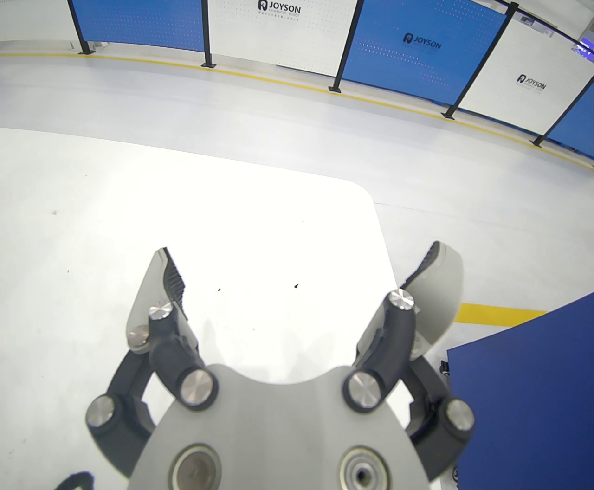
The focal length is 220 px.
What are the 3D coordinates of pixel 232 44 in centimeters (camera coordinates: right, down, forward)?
(-51.0, -196.2, 216.7)

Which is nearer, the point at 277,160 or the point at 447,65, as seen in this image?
the point at 277,160

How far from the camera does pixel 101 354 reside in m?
0.203

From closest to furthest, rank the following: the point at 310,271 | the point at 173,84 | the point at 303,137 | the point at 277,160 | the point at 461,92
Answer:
the point at 310,271, the point at 277,160, the point at 303,137, the point at 173,84, the point at 461,92

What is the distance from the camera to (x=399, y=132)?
2.042 m

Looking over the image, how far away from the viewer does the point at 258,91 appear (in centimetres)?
208.7

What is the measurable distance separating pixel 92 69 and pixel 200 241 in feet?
9.664

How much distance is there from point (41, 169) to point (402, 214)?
1.543 meters

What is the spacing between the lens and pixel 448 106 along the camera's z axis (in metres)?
2.460

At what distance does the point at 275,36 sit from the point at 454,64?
1.870 m

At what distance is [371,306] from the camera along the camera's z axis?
27.6cm

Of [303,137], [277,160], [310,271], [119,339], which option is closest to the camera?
[119,339]

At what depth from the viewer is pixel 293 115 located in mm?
1906

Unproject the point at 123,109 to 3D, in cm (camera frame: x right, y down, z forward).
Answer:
(-119.9, -96.0, 162.1)

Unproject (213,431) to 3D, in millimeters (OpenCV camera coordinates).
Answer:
(-15, 43, 47)

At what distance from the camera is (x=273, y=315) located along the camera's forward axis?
9.90 inches

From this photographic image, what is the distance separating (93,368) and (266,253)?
0.209 m

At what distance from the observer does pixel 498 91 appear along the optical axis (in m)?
2.226

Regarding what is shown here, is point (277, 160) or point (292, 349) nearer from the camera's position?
point (292, 349)

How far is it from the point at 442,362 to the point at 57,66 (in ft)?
12.726

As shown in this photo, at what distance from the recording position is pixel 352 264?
312 mm

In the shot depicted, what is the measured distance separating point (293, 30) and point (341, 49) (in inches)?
19.66

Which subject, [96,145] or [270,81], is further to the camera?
[270,81]
